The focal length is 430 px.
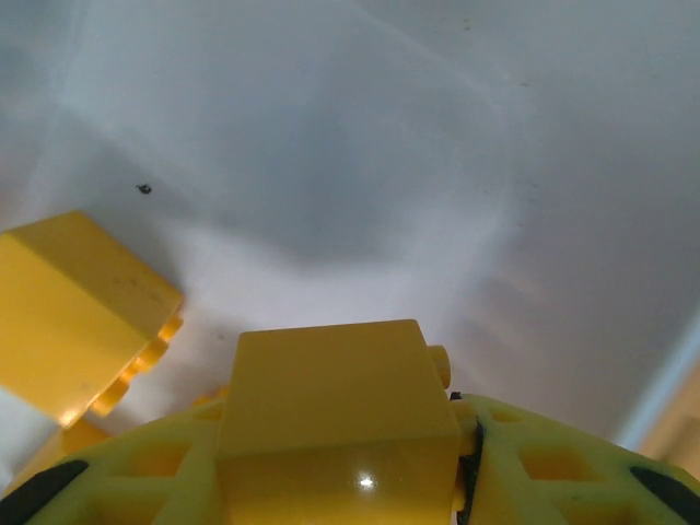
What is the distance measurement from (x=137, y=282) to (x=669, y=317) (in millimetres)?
179

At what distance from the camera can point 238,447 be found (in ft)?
0.212

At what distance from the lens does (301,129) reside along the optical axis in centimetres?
12.0

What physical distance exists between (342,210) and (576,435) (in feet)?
0.272

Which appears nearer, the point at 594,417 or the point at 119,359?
the point at 119,359

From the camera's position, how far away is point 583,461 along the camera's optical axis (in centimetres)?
6.8

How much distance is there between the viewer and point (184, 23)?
10.9 cm

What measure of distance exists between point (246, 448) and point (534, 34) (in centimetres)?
12.3

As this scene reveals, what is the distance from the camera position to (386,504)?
2.79 inches

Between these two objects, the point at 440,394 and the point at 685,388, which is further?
the point at 685,388

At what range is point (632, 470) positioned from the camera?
0.061 meters

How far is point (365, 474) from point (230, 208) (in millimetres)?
84

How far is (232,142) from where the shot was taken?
119mm

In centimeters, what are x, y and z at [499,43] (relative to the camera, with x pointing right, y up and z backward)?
(4.1, 6.0, -11.5)

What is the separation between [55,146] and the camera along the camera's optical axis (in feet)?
0.365

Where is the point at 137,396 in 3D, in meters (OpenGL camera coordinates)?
(-0.068, -0.043, -0.135)

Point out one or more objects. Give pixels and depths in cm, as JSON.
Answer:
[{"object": "yellow lego", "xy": [334, 404], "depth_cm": 7.2}]
